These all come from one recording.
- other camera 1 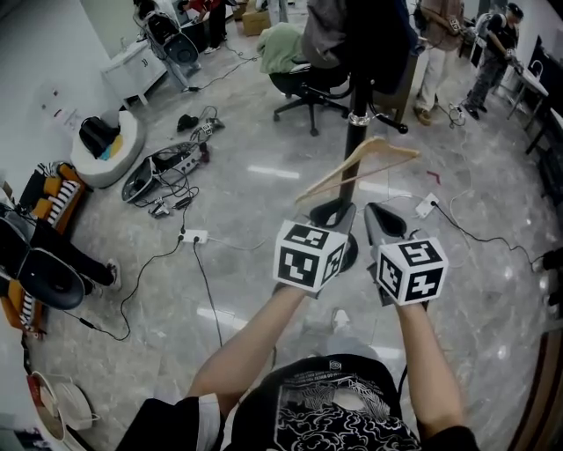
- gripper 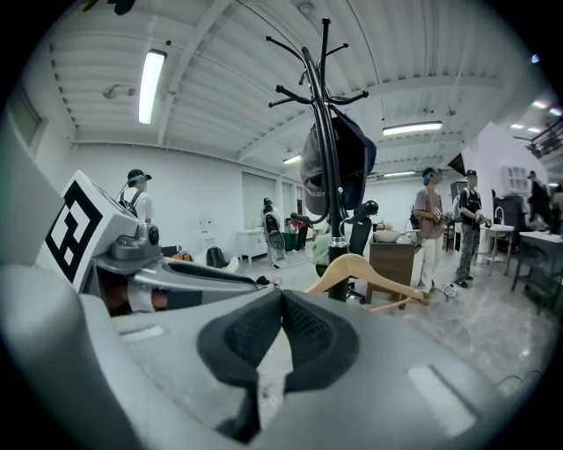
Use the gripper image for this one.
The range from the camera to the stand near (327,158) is 0.30 meters.
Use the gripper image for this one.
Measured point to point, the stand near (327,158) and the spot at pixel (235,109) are 2.49 meters apart.
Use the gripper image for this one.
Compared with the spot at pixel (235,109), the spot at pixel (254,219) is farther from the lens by 2.15 meters.
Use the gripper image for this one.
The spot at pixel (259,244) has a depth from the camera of 3.50 meters.
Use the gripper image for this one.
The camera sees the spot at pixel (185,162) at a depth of 2.48 meters.
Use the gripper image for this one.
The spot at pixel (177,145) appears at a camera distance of 2.17 meters.
